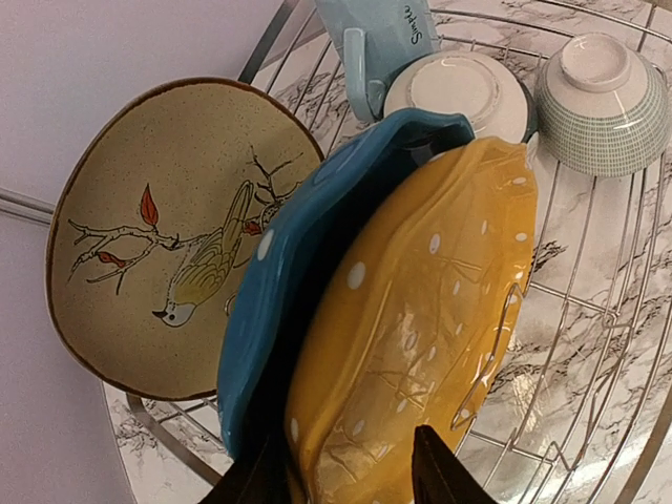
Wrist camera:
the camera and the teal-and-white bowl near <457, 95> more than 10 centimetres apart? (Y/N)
Y
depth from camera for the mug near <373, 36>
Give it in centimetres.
20.1 centimetres
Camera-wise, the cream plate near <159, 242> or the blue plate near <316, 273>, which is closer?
the blue plate
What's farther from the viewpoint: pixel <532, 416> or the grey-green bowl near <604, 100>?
pixel <532, 416>
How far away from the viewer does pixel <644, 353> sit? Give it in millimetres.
191 millimetres
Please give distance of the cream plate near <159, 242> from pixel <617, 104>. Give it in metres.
0.279 metres
